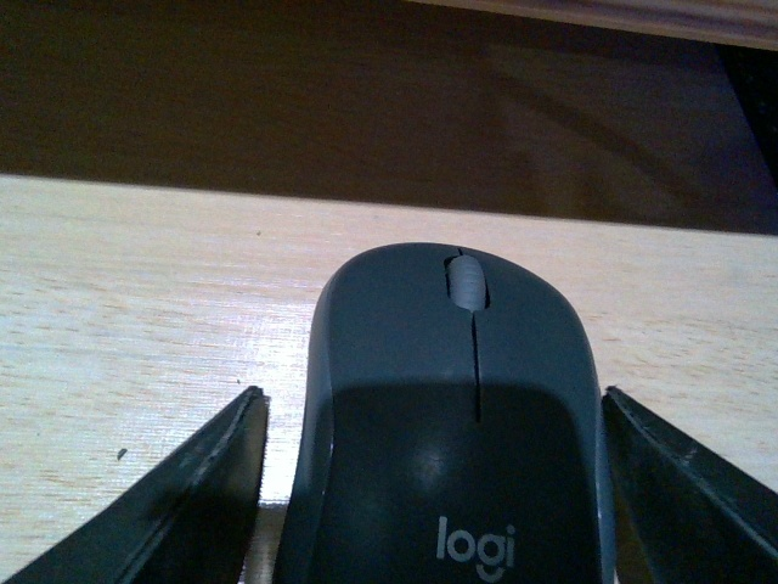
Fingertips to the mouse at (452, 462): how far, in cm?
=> 2.2 cm
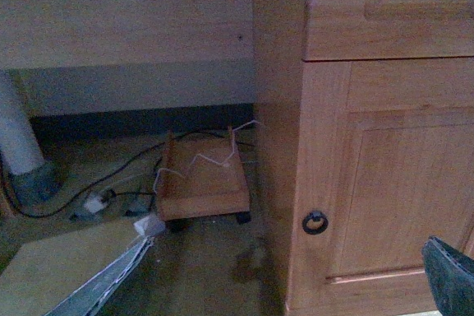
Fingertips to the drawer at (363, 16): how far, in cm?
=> 33.5 cm
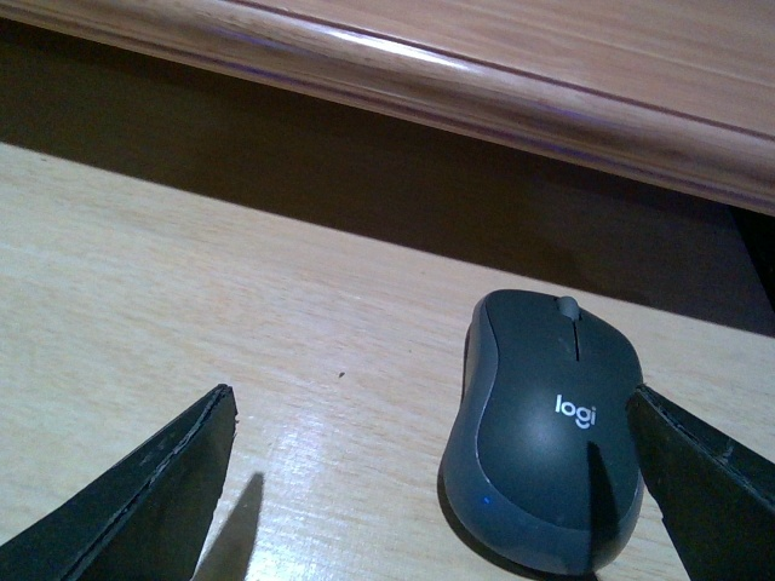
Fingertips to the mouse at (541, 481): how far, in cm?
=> 4.7 cm
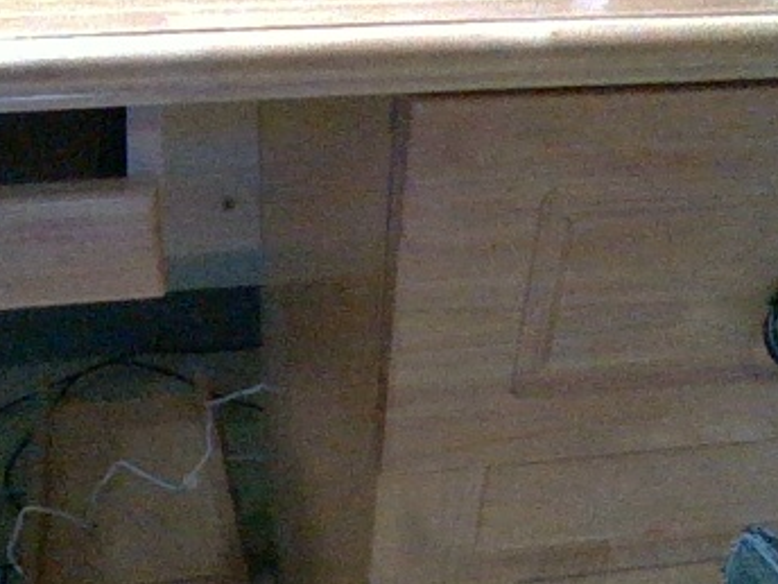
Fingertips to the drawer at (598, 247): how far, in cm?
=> 33.6 cm
